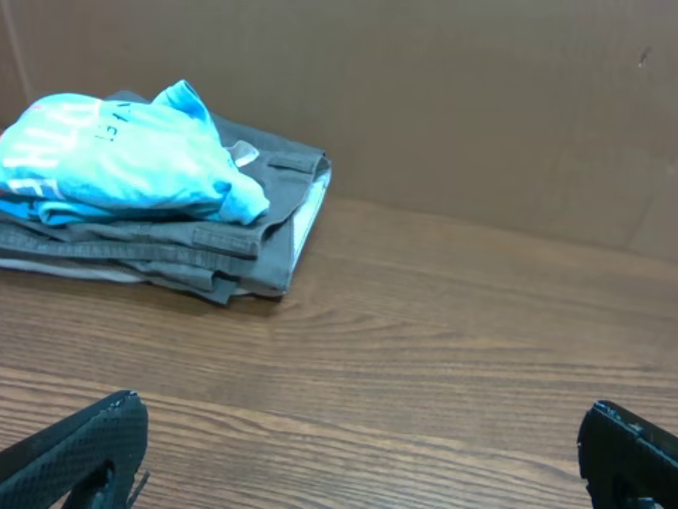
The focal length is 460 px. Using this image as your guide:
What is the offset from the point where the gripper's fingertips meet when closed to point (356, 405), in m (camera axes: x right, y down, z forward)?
(0.007, 0.070, 0.222)

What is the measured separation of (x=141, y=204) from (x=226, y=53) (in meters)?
0.286

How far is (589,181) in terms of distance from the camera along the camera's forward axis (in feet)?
1.880

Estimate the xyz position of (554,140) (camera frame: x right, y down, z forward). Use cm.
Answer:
(26.7, -14.1, 55.0)

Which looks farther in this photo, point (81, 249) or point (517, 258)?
point (517, 258)

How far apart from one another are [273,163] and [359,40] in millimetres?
180

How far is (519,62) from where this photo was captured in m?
0.506

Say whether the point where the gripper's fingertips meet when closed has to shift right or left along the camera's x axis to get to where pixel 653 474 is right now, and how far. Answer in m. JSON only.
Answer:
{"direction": "right", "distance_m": 0.045}

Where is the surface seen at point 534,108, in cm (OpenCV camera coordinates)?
(23.4, -17.4, 53.1)

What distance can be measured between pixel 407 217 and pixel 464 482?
14.72 inches

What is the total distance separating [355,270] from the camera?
1.533 ft

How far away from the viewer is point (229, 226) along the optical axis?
0.343 m

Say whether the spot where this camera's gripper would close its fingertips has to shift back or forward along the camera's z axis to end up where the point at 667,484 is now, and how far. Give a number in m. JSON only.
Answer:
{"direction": "back", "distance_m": 0.029}

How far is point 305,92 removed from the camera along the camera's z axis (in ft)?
1.817

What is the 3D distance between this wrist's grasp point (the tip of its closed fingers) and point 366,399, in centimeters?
23.8

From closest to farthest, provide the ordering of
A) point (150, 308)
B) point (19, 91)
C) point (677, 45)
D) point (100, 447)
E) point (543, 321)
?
point (100, 447) < point (150, 308) < point (543, 321) < point (677, 45) < point (19, 91)

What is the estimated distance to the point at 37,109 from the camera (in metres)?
0.394

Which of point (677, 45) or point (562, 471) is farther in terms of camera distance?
point (677, 45)

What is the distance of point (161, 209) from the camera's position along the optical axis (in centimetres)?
34.0

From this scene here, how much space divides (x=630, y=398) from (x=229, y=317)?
33.8 cm

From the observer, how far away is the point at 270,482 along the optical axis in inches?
10.21

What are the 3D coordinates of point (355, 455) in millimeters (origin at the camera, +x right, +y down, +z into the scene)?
(10, 124, 282)

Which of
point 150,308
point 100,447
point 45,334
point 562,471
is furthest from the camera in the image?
point 150,308

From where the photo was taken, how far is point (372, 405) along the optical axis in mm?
320

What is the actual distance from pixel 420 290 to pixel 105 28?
47.0 centimetres

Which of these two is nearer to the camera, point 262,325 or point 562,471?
point 562,471

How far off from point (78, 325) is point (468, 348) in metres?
0.304
